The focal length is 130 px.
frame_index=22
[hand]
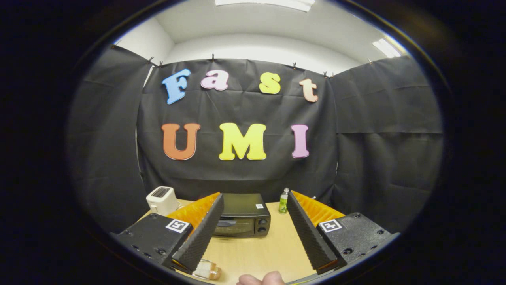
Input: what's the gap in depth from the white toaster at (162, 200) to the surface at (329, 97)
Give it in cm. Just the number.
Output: 55.0
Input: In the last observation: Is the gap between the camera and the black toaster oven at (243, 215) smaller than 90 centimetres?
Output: Yes.
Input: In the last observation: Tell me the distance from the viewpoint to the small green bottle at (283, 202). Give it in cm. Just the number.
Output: 65.2
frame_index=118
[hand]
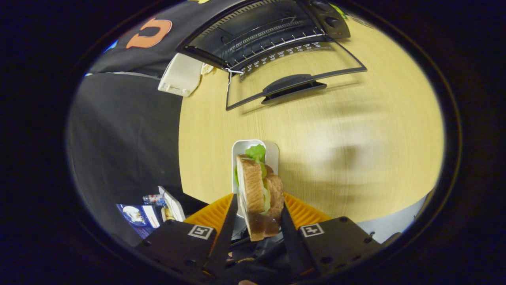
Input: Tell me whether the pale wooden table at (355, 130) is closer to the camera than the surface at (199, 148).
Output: Yes.
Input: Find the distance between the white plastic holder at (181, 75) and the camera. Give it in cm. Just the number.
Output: 33.8
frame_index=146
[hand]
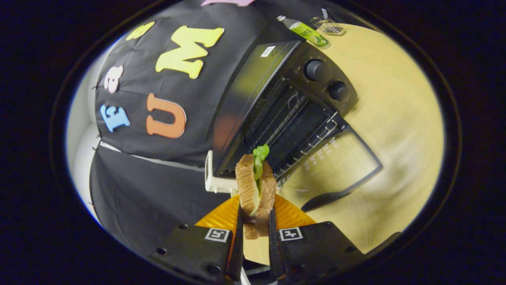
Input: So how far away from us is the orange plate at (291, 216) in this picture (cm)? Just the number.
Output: 8.3
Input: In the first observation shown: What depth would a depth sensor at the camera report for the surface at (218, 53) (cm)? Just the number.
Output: 88.2
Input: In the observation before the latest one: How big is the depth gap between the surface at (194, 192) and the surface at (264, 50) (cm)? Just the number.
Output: 16.5
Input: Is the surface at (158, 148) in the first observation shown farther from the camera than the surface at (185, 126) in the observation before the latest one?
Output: Yes.
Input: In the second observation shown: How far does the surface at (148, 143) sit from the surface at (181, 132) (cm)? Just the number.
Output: 33.3
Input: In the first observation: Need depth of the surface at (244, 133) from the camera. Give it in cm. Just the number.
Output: 93.4
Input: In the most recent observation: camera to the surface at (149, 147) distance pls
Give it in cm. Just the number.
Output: 70.1
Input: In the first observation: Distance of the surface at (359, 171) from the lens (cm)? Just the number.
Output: 73.8
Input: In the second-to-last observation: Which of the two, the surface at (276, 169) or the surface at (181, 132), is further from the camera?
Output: surface at (181, 132)
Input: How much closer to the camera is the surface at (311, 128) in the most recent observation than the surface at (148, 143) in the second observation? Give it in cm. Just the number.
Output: 28.7
